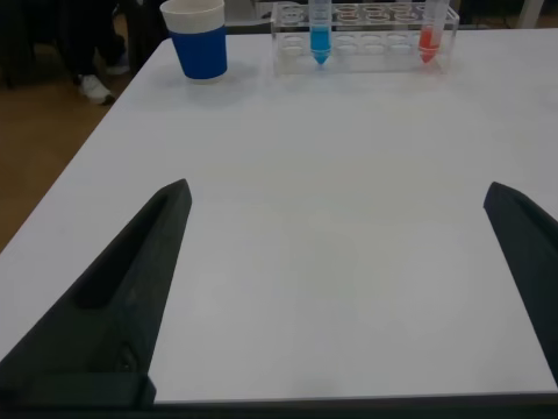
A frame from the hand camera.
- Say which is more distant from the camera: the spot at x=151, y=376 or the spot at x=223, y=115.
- The spot at x=223, y=115 sits farther back.
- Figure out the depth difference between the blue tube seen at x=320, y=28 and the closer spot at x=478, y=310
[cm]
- Looks like 23.5 cm.
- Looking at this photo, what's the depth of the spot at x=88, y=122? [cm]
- The spot at x=88, y=122 sits about 190.5 cm away.
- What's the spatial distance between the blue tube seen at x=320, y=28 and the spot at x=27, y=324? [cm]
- The distance is about 43.4 cm.
